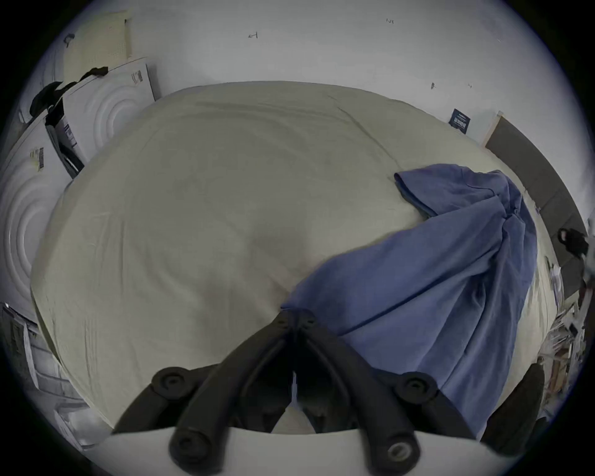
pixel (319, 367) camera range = 0.066 m
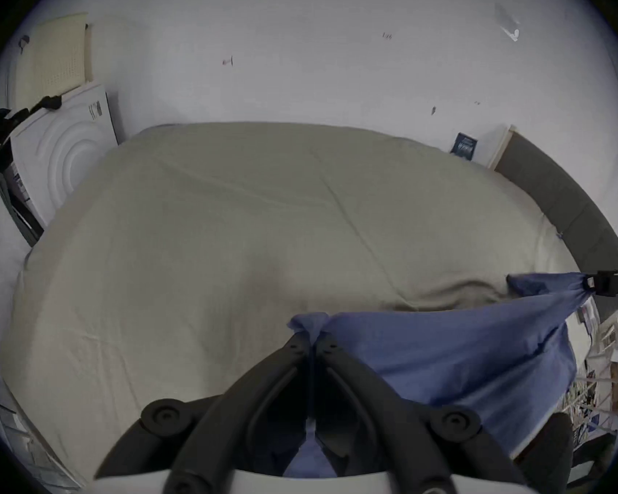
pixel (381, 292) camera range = 0.264 m
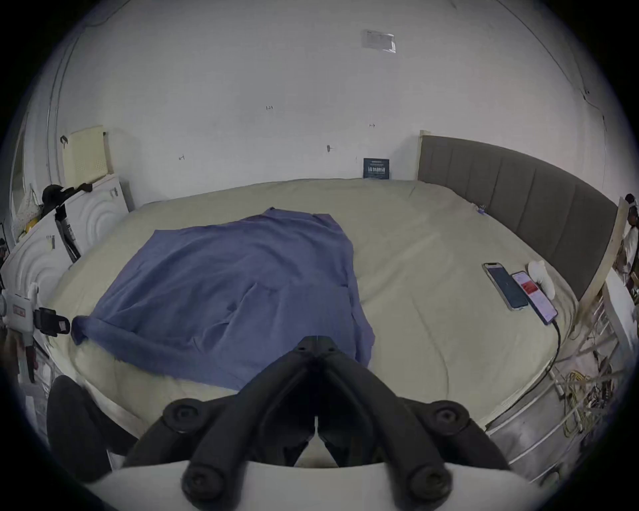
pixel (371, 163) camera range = 1.078 m
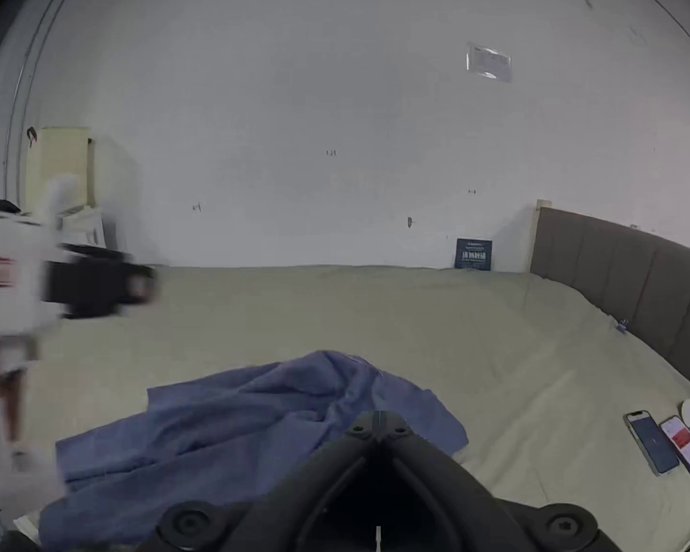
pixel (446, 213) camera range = 1.087 m
